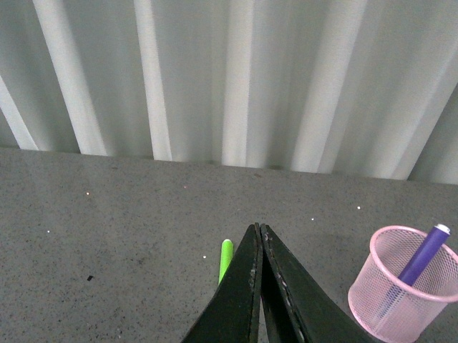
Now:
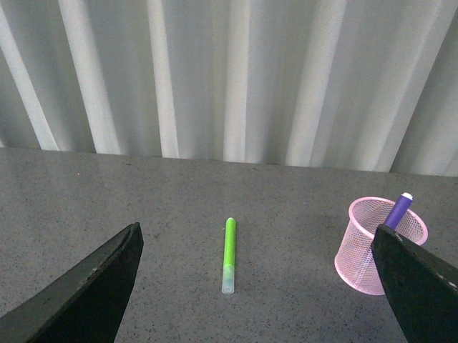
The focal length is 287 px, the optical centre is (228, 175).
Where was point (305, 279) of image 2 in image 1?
hidden
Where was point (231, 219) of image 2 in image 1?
[228, 241]
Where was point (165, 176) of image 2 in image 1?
[155, 184]
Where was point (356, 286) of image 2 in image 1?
[375, 332]
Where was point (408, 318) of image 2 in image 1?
on the gripper
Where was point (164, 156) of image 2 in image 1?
[155, 158]
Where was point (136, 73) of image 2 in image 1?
[122, 64]
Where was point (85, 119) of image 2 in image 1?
[67, 116]
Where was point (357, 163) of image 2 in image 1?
[372, 169]
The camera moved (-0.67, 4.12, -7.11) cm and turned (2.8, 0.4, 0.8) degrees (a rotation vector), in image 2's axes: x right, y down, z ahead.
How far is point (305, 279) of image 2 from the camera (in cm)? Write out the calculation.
Match in image 1: hidden, so can't triangulate
Depth by eye ≈ 39.3 cm
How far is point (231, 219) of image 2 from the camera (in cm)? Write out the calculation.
Match in image 1: (228, 241)
Lens distortion: small
With the camera's turn undone = (228, 241) rotated by (-2.8, -0.4, -0.8) degrees = (227, 256)
Parallax in y = 256 - 219 = 37 px
Pixels from centre = 256 - 175 = 81 px
Depth = (focal length * move down - pixels from centre * move ahead) / parallax = (287 * 4.12 - 81 * (-7.11)) / 37 = (1182.44 - (-575.91)) / 37 = 1758.35 / 37 = 47.5 cm
